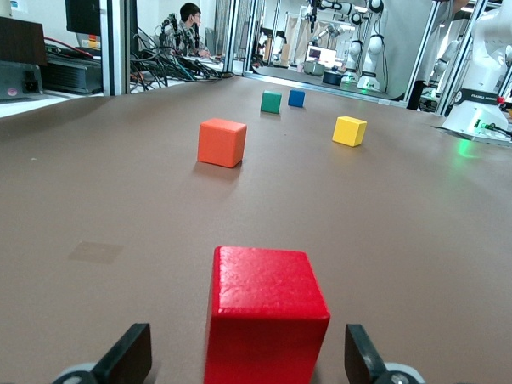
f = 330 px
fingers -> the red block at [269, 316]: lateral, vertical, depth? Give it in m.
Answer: Right 0.010 m; up 0.022 m; back 0.032 m.
